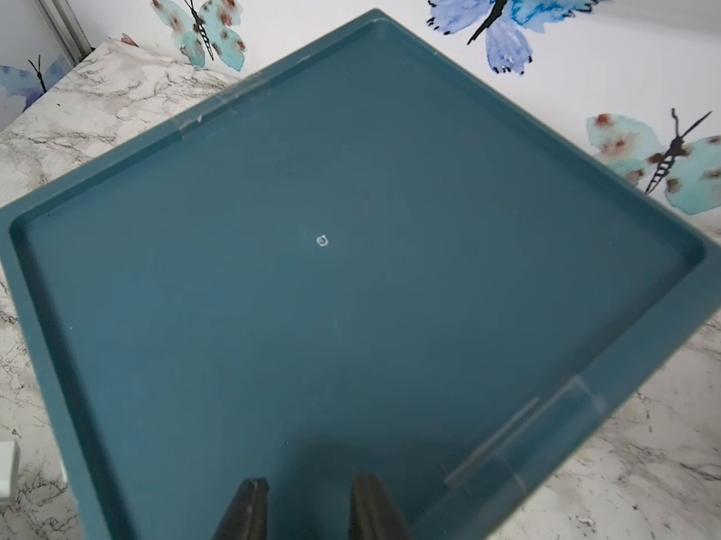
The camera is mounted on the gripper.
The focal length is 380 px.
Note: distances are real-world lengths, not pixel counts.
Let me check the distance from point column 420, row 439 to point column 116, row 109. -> About 582 mm
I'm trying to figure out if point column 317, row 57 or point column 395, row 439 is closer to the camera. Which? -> Point column 395, row 439
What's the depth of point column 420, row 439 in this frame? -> About 111 mm
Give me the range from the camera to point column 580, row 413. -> About 115 mm
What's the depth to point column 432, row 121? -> About 175 mm
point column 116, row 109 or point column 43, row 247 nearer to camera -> Point column 43, row 247
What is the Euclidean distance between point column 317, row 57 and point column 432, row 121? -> About 64 mm
